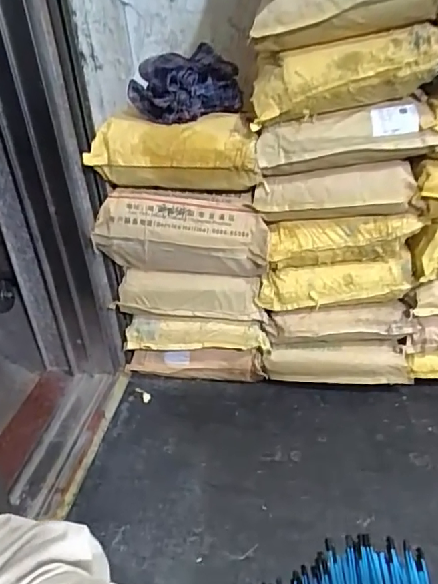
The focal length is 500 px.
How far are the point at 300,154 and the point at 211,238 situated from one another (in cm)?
30.4

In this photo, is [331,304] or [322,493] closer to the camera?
[322,493]

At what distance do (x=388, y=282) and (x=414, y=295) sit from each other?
7.9 cm

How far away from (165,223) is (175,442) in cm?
57.0

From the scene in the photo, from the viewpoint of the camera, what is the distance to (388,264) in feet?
4.23

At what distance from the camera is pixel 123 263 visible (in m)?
1.39

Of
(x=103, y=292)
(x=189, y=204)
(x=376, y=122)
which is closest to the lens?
(x=376, y=122)

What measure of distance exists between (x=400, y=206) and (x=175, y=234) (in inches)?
22.18

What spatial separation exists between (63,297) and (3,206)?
29.2 centimetres

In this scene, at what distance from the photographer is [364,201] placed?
120.9 cm

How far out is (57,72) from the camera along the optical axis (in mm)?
1158

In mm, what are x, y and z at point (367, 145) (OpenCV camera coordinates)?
(340, -335, 1161)

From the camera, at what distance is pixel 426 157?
1207mm

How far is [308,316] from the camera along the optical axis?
1380 millimetres

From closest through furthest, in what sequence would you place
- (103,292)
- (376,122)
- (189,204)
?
(376,122)
(189,204)
(103,292)

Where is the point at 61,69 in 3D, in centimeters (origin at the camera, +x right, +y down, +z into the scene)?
(-35.1, -49.8, 115.9)

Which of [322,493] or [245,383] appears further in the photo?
[245,383]

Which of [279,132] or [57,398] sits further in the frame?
[57,398]

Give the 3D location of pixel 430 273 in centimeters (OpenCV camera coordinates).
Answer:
(52.9, -4.5, 125.4)

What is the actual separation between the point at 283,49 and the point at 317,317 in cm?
66.6

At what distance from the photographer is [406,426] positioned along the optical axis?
1287 millimetres

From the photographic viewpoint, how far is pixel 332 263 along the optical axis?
1331mm

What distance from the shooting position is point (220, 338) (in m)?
1.43
